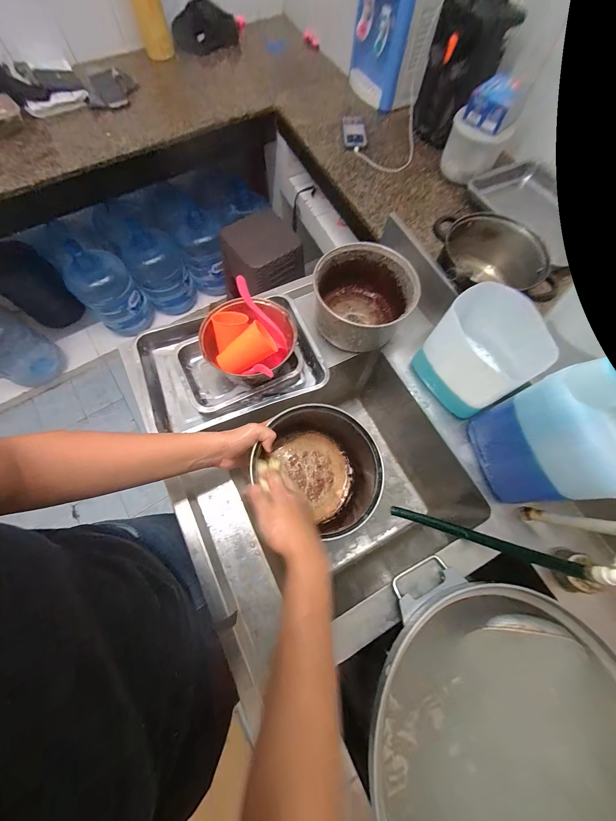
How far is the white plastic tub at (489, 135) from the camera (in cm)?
82.2
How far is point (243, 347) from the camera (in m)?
0.579
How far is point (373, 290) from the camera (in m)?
0.622
